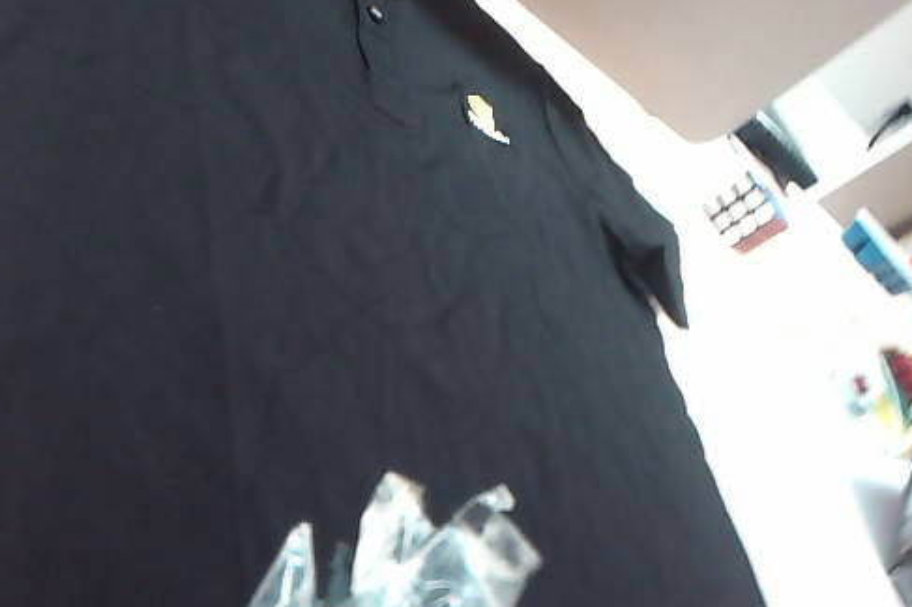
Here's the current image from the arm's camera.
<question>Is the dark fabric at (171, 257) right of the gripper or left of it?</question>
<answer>left</answer>
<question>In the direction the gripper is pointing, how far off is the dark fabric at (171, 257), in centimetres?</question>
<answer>18.1</answer>
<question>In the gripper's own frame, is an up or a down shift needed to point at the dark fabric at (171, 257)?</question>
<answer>down</answer>
